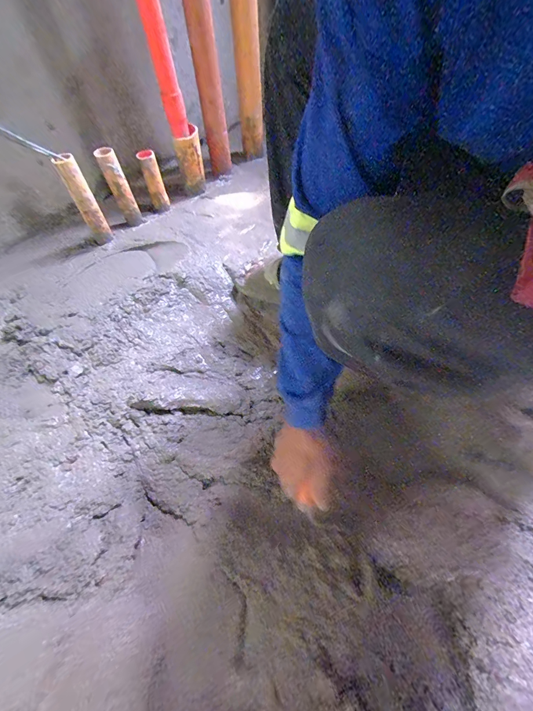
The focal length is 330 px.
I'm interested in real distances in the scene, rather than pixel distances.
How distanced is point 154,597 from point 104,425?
10.35 inches

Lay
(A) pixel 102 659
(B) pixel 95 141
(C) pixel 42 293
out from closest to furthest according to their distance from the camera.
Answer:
(A) pixel 102 659 < (C) pixel 42 293 < (B) pixel 95 141

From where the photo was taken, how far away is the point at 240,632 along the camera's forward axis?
0.388 m

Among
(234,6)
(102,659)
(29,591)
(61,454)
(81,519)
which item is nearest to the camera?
(102,659)

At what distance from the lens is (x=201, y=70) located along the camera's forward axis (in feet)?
2.699

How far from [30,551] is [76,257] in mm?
589

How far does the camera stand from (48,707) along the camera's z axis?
34.5 cm

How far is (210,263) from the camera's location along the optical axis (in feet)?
2.421

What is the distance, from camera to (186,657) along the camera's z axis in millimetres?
377

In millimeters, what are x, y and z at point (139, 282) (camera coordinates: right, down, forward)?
(-270, -155, 696)

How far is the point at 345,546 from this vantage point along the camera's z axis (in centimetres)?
42.0

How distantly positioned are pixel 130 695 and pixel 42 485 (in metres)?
0.286

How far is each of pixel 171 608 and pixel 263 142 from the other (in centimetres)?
113.8

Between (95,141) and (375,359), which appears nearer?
(375,359)

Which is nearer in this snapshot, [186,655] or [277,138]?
[186,655]

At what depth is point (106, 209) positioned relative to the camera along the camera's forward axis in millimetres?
798

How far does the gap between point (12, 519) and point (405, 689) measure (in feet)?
1.746

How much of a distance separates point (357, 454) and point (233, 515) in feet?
0.683

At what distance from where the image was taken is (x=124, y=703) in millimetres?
349

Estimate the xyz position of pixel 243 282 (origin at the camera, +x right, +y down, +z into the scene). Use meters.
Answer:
(-0.048, -0.155, 0.693)

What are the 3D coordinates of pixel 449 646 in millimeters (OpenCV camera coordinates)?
(208, 332, 374)

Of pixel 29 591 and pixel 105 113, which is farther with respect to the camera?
pixel 105 113

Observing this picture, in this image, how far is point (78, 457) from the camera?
0.514 m
